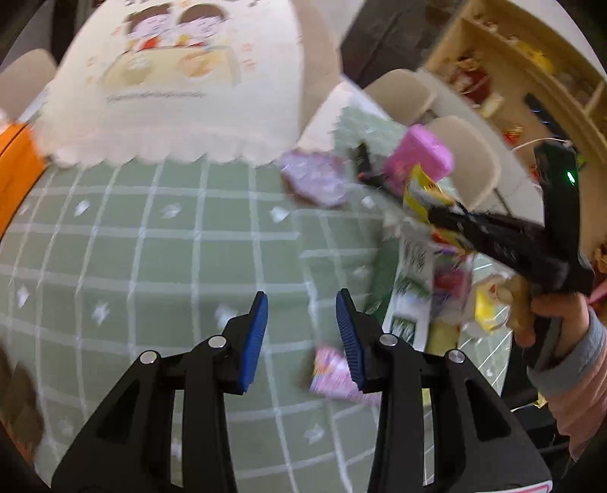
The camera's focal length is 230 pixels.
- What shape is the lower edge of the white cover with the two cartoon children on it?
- Its lower edge is scalloped, with a row of small rounded curves.
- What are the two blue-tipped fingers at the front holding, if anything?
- Nothing, they are open and empty.
- the depth at the small pink packet at pixel (334, 372)? (in inches)
- 5.9 inches.
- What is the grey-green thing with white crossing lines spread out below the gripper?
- It is a checked tablecloth covering a table.
